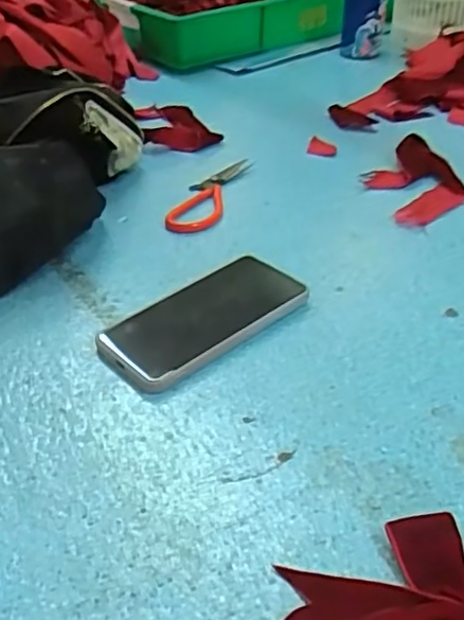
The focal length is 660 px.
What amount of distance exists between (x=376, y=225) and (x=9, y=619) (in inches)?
18.21

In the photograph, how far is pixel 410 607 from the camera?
0.32 m

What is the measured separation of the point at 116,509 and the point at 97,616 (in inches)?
2.52

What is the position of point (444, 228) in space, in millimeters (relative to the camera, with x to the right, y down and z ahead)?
(200, -77, 633)

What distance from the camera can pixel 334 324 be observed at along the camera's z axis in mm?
515

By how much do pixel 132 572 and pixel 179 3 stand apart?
1048mm

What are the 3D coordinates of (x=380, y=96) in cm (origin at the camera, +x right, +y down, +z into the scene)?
(19.8, -28.4, 89.3)

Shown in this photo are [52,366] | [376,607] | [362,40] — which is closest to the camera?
[376,607]

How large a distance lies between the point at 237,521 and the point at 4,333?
0.25 meters

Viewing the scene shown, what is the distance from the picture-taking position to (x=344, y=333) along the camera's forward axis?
19.95 inches

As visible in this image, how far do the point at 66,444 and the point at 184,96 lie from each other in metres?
0.63

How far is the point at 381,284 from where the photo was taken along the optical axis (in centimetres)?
55.6

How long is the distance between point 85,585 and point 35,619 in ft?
0.10

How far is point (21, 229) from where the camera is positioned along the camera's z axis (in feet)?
1.72

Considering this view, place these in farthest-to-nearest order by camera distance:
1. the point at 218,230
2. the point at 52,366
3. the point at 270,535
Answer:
the point at 218,230
the point at 52,366
the point at 270,535

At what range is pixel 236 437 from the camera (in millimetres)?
424

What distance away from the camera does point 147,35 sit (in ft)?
3.38

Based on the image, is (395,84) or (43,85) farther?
(395,84)

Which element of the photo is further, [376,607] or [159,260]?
[159,260]

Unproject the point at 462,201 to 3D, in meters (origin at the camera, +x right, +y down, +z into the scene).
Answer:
(0.229, -0.107, 0.668)

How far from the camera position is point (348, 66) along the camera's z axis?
1.01 meters

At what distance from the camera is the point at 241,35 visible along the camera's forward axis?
40.87 inches
